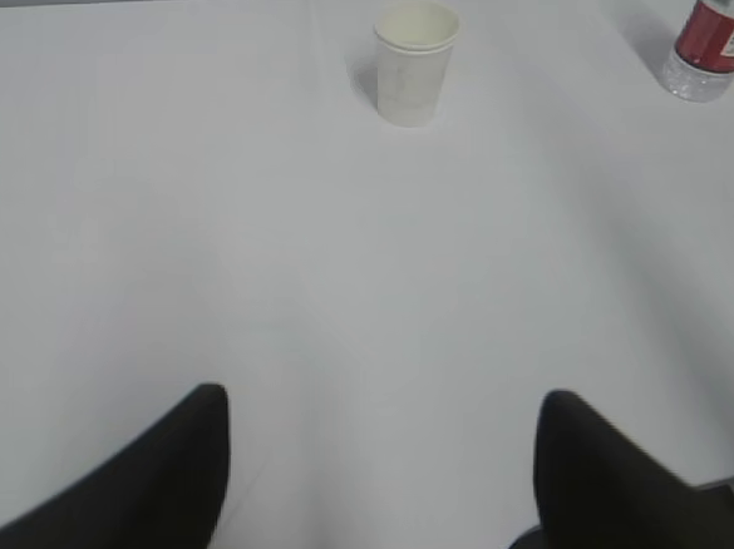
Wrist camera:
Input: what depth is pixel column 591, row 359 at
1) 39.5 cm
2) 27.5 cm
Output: 1) 39.5 cm
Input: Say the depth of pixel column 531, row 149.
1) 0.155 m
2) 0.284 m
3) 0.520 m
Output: 3) 0.520 m
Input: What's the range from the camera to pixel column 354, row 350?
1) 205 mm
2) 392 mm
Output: 2) 392 mm
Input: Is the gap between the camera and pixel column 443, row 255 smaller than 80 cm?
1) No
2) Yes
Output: 2) Yes
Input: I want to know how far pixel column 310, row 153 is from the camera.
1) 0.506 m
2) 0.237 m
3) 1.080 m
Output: 1) 0.506 m
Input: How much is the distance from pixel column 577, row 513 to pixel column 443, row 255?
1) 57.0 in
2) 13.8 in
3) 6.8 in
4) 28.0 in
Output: 2) 13.8 in
